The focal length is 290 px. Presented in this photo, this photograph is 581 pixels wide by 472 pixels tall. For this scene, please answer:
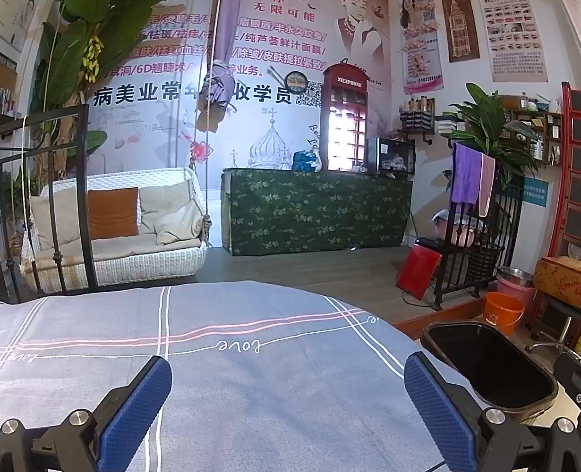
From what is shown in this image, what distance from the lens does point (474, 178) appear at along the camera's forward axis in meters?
1.41

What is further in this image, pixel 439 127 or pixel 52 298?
pixel 439 127

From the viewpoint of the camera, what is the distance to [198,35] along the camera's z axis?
7.172ft

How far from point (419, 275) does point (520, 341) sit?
2.850 ft

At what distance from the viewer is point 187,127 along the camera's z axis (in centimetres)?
238.0

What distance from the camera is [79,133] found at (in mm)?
694

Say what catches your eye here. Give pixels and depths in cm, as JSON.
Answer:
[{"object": "bin", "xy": [495, 366], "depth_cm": 45.6}, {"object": "grey striped bedspread", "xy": [240, 429], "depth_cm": 23.0}]

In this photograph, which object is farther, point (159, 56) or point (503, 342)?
point (159, 56)

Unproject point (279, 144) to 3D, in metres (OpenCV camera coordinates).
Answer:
(-0.101, -0.901, 2.742)

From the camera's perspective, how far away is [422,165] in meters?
2.79

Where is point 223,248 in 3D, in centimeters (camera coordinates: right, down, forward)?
(-61.0, 11.2, 260.9)

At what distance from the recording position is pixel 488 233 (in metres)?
1.66

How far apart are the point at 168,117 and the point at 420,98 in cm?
249.9

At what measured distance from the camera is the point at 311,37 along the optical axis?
2.59 metres

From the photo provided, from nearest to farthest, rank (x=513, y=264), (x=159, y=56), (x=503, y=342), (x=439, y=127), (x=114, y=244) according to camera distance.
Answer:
(x=503, y=342) → (x=114, y=244) → (x=513, y=264) → (x=159, y=56) → (x=439, y=127)

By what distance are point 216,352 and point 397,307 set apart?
4.746 ft

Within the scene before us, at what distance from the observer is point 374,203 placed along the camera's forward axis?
2.76 m

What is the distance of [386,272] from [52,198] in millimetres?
2152
